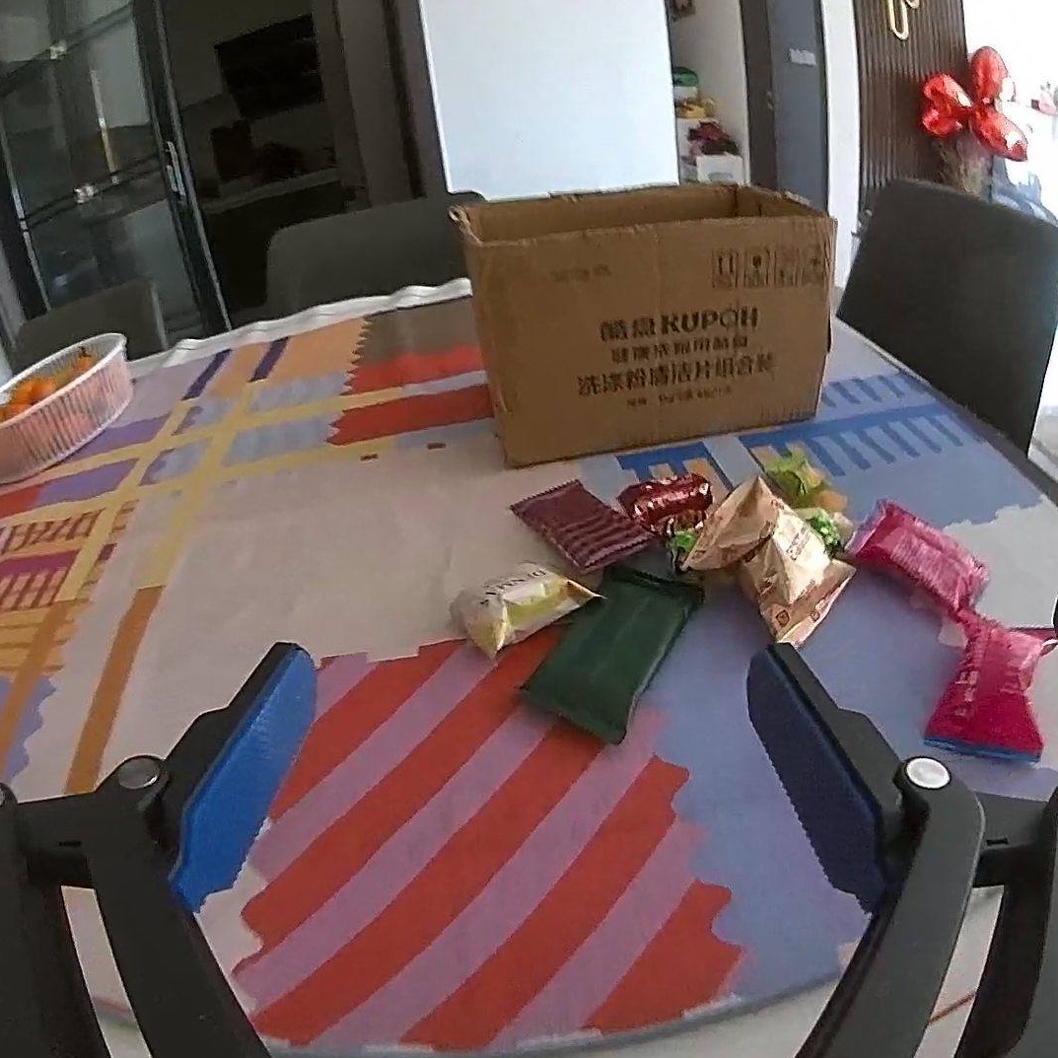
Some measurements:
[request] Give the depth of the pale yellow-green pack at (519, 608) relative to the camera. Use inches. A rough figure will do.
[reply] 11 inches.
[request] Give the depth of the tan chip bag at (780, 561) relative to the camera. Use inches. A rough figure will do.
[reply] 10 inches.
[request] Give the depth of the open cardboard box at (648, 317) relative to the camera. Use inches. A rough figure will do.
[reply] 14 inches.
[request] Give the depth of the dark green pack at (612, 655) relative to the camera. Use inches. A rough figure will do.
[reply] 10 inches.
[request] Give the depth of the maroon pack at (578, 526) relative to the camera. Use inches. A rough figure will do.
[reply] 13 inches.
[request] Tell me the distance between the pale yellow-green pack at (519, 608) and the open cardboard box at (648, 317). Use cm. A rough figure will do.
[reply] 19 centimeters.
